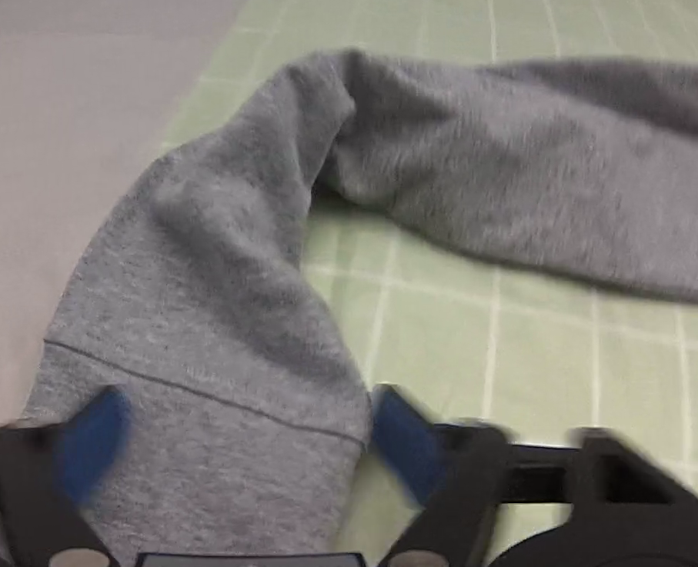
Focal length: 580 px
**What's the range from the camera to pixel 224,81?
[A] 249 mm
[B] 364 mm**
[A] 249 mm

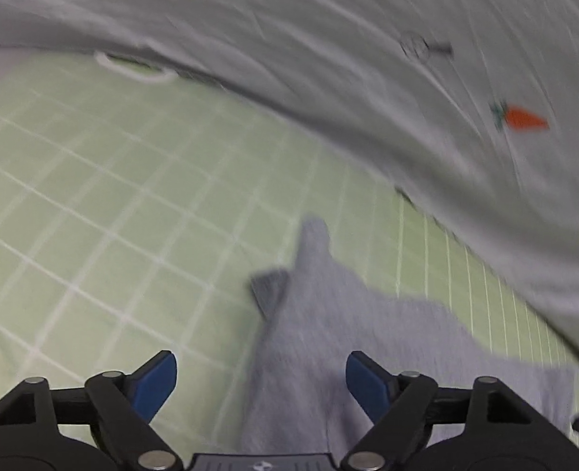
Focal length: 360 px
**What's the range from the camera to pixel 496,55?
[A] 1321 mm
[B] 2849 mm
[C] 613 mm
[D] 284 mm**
[D] 284 mm

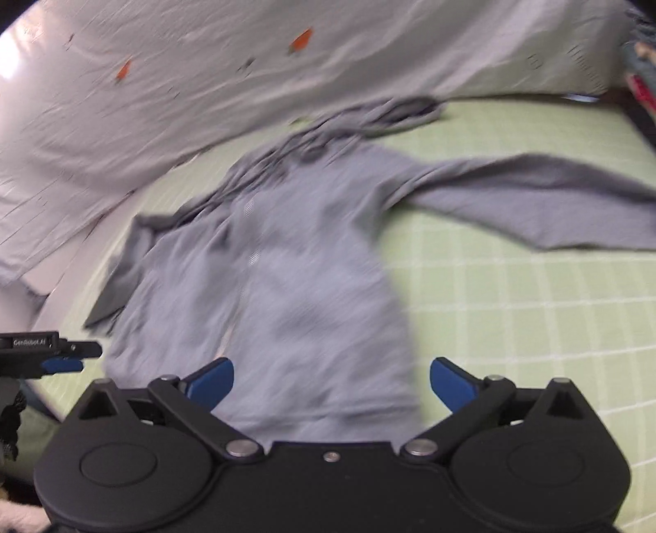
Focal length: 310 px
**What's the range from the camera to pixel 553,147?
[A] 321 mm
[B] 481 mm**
[A] 321 mm

